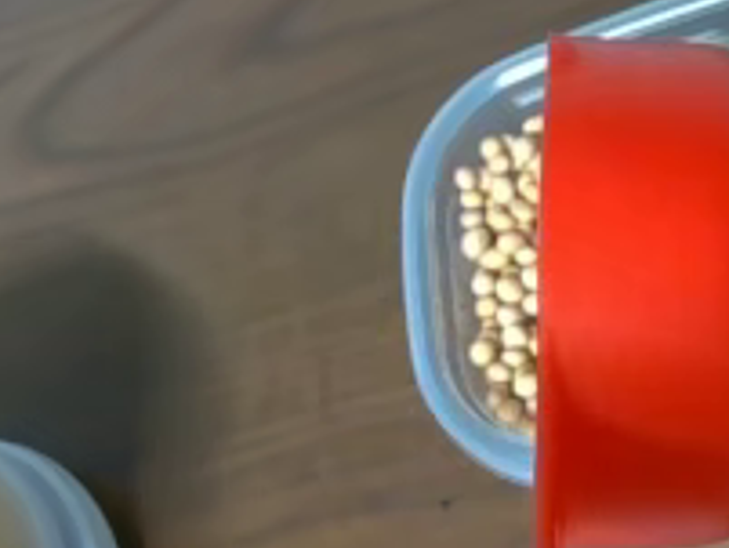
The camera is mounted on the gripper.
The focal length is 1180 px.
Seen from the camera, the spot at <99, 157> lies at a depth of 19 in.
The estimated depth of the spot at <52, 484> from the camera is 15 in.
The spot at <255, 480> sits 15 in from the camera.
From where the picture was taken, the spot at <531, 255> is about 12 in away.
The distance from the camera to the spot at <342, 386> is 15 in.
